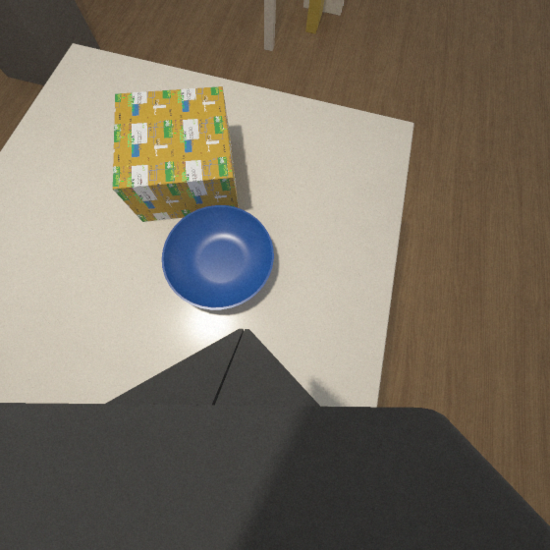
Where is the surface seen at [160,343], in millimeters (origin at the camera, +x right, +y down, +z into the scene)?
(-172, 102, 406)

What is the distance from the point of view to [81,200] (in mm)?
467

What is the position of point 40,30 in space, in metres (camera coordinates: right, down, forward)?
(-1.122, -1.169, 1.297)

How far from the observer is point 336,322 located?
0.425 metres

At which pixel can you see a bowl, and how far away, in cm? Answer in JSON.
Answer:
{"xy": [217, 257], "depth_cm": 44.4}

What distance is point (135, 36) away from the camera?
168.2 centimetres

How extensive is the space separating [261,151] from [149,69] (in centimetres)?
30.4

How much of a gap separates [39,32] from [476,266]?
7.867 feet

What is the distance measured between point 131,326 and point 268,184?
0.329m

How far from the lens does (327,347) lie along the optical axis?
0.414m

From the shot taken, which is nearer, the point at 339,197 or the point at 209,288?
the point at 209,288

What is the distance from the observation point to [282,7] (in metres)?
1.812

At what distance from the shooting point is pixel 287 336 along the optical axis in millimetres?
416

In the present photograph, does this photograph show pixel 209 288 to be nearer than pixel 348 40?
Yes

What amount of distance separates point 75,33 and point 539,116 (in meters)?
2.704

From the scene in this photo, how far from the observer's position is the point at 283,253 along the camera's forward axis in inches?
17.89

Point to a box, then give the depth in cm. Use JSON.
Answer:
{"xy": [173, 152], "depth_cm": 38.8}

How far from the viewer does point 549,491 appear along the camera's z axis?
1.077 meters
